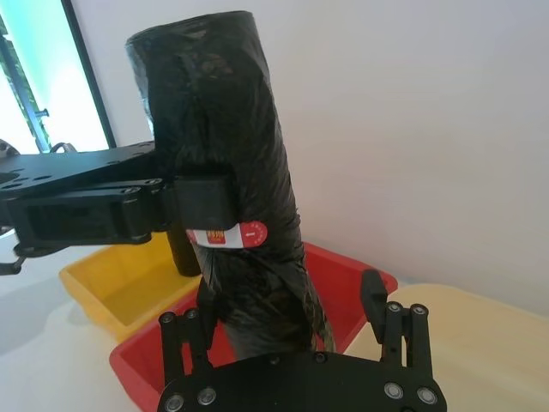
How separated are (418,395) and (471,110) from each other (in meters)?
0.263

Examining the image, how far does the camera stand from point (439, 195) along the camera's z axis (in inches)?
13.38

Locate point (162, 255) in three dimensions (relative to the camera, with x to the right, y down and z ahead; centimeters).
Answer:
(-16.9, 7.6, 52.5)

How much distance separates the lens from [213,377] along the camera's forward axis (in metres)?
0.110

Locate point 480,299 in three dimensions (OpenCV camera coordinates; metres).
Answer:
(0.174, 0.078, 0.277)

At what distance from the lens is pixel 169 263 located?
52.1 cm

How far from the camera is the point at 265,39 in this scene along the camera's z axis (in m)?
0.401

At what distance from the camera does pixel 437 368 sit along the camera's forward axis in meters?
0.302

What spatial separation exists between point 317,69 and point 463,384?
1.095 feet

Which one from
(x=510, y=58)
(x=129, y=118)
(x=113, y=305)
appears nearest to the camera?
(x=510, y=58)

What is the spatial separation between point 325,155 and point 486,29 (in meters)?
0.204

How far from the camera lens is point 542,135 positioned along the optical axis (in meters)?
0.259

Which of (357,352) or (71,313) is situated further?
(71,313)

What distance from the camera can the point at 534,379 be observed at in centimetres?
27.1

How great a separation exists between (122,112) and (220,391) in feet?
2.313

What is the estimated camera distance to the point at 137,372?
0.997 ft

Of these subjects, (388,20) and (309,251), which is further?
(309,251)

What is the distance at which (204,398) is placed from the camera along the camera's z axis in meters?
0.102

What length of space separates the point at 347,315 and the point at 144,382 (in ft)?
0.716

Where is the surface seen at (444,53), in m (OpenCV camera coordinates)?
(0.146, -0.129, 0.282)

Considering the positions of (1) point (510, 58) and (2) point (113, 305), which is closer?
(1) point (510, 58)

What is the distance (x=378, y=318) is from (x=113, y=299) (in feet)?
1.392

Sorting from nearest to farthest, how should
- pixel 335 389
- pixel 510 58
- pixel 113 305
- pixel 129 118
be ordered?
pixel 335 389 → pixel 510 58 → pixel 113 305 → pixel 129 118
